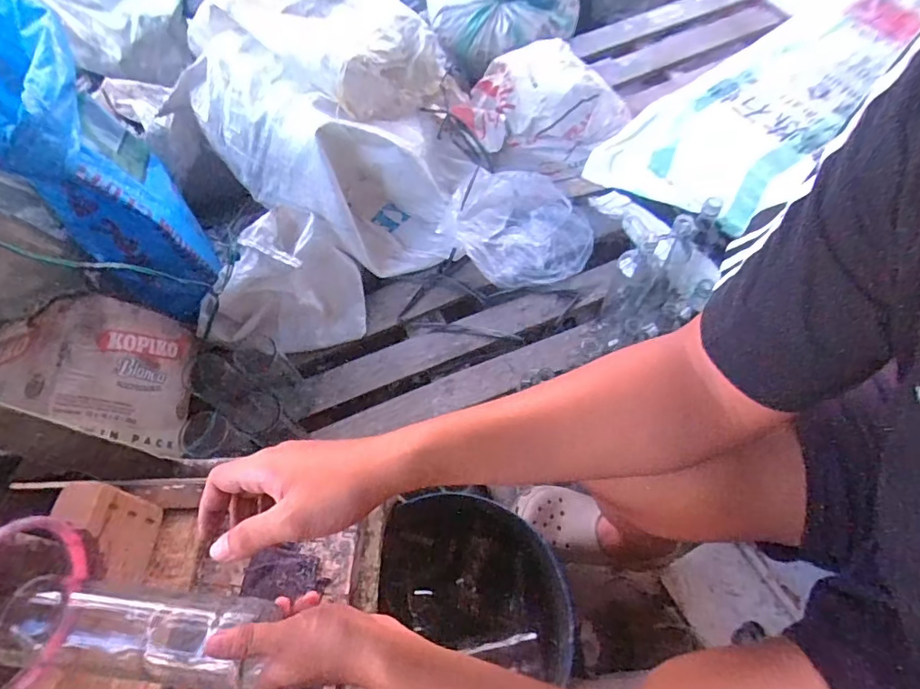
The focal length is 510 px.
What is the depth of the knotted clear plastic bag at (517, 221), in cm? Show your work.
Opposite edges: (440, 228), (592, 228)
Actual size ~ 35.4 cm
Size in pixels = 592 - 440 = 152 px
Depth = focal length * actual size / size in pixels = 510 * 35.4 / 152 = 118.8 cm
